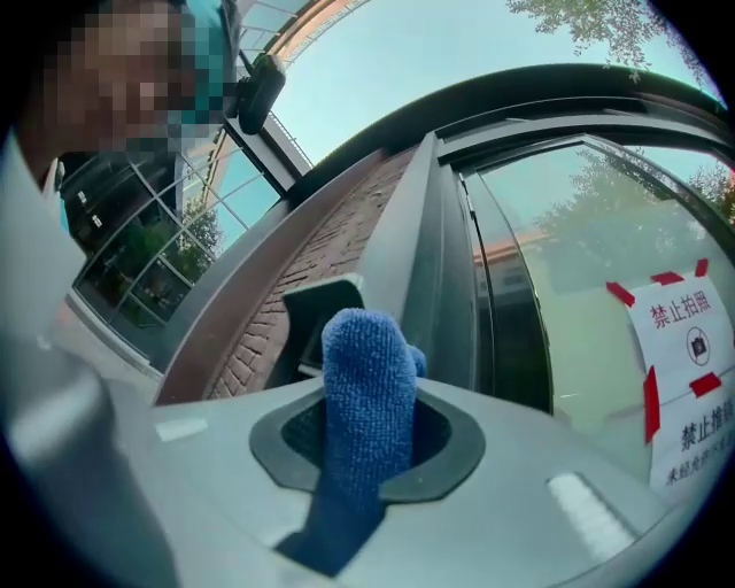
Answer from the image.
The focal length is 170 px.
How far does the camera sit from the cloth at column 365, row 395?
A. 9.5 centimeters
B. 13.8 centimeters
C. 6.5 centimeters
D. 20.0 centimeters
C
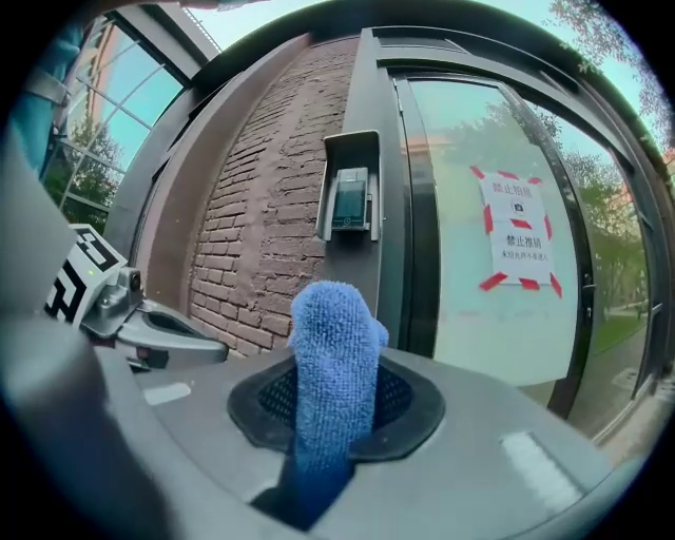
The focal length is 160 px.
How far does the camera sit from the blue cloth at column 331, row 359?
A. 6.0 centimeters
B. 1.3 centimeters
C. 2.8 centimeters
A
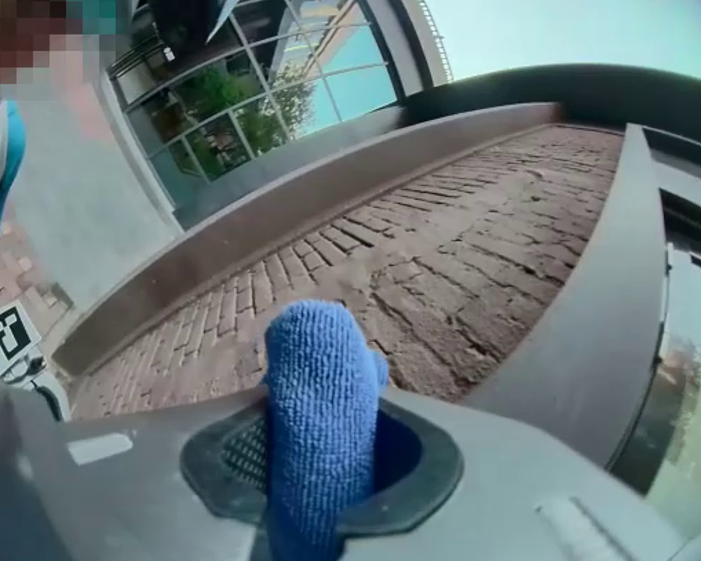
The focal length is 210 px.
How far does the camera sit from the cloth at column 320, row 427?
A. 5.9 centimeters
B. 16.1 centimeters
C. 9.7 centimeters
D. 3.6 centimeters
A
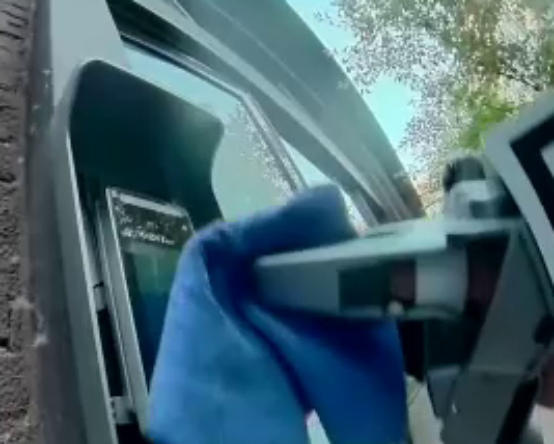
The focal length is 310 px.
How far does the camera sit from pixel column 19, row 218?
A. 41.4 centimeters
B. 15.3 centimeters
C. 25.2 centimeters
C
